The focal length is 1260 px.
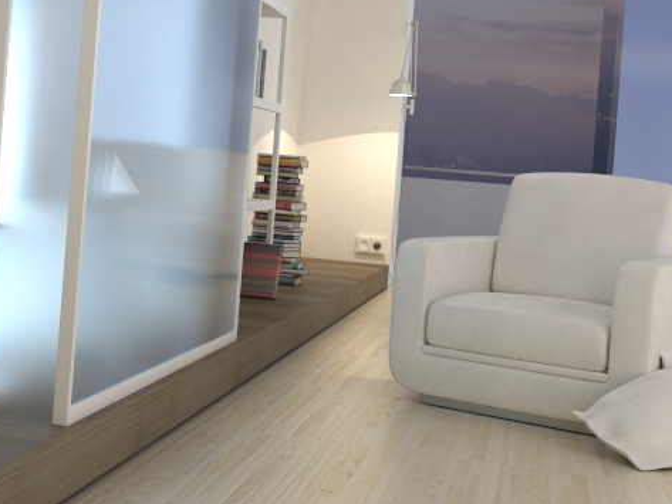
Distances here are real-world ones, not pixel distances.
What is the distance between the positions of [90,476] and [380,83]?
20.1 feet

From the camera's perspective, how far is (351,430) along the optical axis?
3.98 meters

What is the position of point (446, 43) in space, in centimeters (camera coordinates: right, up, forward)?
(146, 275, 1666)

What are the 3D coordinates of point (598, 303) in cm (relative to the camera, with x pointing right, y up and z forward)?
(96, -18, 478)

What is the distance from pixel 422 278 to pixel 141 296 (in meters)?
1.41

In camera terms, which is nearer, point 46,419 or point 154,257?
point 46,419

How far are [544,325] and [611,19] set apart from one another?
15123mm

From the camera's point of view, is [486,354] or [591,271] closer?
[486,354]

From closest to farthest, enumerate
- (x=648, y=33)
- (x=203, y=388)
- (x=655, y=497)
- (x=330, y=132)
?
(x=655, y=497) < (x=203, y=388) < (x=330, y=132) < (x=648, y=33)

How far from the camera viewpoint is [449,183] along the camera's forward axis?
12.5m

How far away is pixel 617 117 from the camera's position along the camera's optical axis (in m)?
11.1

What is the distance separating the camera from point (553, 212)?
16.2 feet

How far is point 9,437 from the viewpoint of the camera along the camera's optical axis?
2.74 metres

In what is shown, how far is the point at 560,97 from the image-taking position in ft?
58.1

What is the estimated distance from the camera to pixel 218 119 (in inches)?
158

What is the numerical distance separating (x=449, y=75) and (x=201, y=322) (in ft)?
43.0

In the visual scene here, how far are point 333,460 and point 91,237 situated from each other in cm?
103

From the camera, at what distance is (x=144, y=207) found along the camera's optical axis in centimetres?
333

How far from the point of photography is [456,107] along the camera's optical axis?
16847 mm

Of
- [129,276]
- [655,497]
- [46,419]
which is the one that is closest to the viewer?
[46,419]

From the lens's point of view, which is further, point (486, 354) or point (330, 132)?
point (330, 132)

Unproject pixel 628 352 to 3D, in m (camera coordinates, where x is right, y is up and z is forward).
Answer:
(0.93, -0.32, 4.18)

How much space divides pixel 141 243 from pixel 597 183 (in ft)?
7.17
